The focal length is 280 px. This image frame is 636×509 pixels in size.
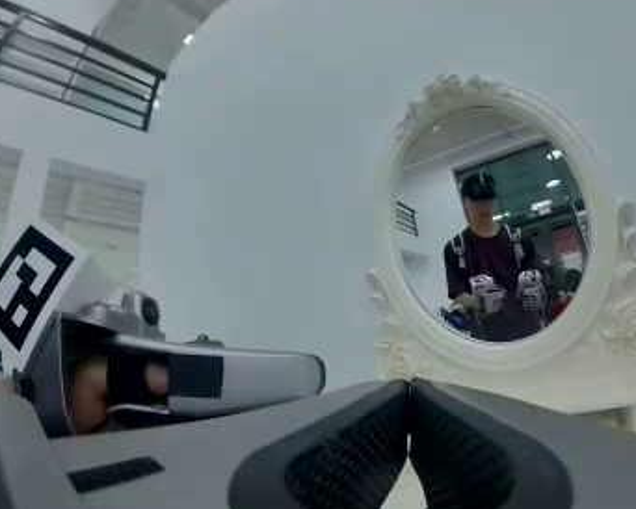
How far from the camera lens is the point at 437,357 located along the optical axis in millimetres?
570

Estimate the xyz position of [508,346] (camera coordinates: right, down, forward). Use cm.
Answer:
(37.2, 19.6, 46.5)

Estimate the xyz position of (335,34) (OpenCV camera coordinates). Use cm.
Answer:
(1.5, -84.1, 92.8)

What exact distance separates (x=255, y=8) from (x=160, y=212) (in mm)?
1449

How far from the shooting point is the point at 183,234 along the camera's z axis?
156.9 centimetres

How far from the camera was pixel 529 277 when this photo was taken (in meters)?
0.481

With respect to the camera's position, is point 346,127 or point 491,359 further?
point 346,127

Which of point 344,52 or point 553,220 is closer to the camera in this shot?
point 553,220

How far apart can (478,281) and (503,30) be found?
66.9cm

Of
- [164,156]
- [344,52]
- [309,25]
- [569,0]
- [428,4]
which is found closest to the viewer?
[569,0]

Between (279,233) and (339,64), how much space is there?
626 millimetres

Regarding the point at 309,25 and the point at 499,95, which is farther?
the point at 309,25

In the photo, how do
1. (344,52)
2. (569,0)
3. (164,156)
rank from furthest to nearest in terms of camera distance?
(164,156), (344,52), (569,0)

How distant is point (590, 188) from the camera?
37.3 cm

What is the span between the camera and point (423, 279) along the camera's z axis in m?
0.643

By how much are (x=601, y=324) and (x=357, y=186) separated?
679 mm

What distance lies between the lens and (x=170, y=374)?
10.7 centimetres

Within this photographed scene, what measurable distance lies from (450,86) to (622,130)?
1.358 ft

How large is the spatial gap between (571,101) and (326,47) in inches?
35.20

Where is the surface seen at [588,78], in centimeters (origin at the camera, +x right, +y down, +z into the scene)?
(55.8, -40.0, 35.9)

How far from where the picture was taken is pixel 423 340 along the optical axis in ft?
1.923

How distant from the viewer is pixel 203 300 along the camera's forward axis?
1335mm

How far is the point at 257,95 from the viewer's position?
1.228 m
